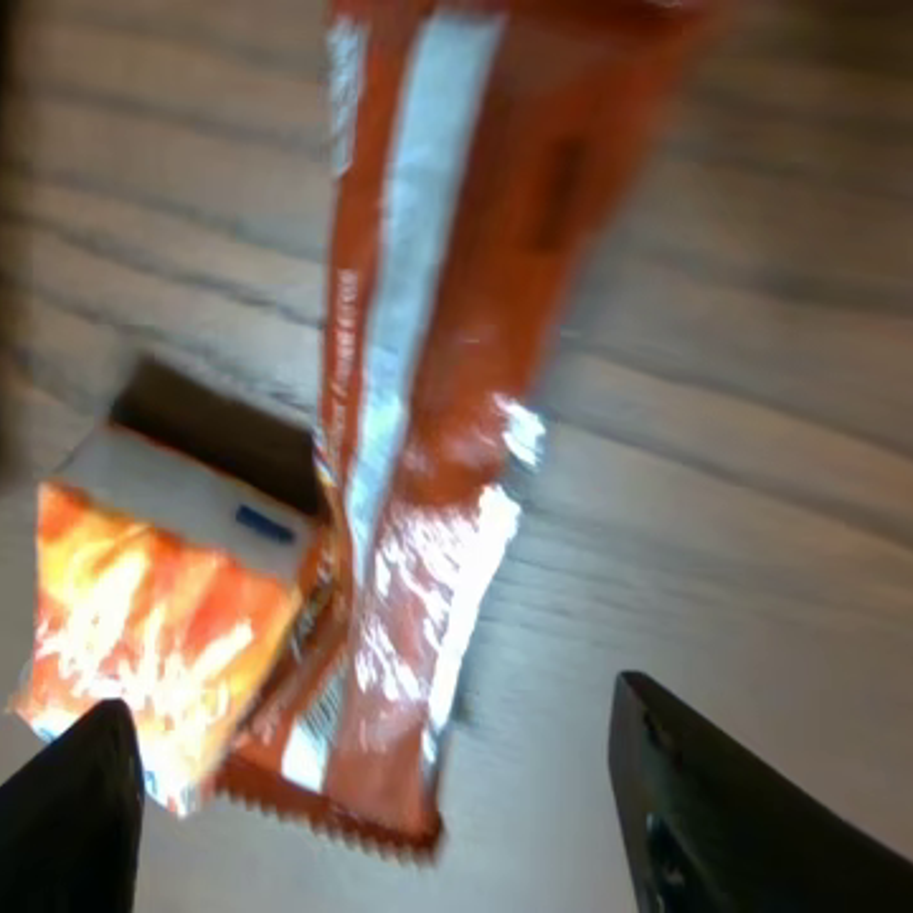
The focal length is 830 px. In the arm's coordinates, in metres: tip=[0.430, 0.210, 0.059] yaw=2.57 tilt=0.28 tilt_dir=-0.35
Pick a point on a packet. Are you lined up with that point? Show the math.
Packet: at (495, 92)
Where the gripper would land: (424, 546)
Offset right in the picture ≈ 0.006 m
Offset up in the picture ≈ 0.067 m
Picture right, in the arm's axes = (cos(yaw), sin(yaw)) = (cos(2.57), sin(2.57)) = (-0.841, 0.541)
Picture up, in the arm's axes = (-sin(yaw), cos(yaw)) = (-0.541, -0.841)
Move = offset right * picture right + offset up * picture up = 0.006 * (-0.841, 0.541) + 0.067 * (-0.541, -0.841) = (-0.041, -0.053) m
Target = tip + move = (0.430, 0.210) + (-0.041, -0.053) = (0.389, 0.157) m
Distance to move = sqrt((-0.041)^2 + (-0.053)^2) = 0.067 m
Lined up (within 0.02 m)? 0.067 >= 0.02, so no
